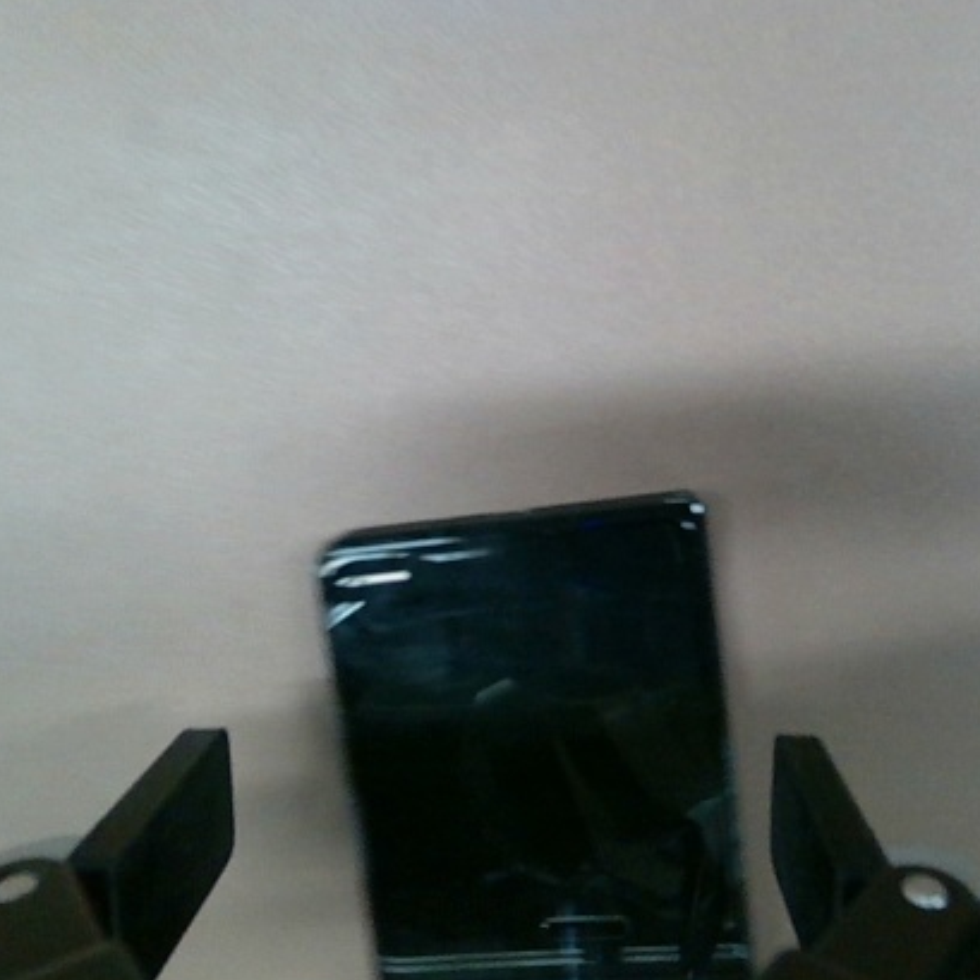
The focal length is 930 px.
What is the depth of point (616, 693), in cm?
17.2
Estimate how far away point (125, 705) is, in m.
0.182
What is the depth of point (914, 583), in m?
0.178
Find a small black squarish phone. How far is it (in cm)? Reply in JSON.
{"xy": [530, 686], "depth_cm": 17.2}
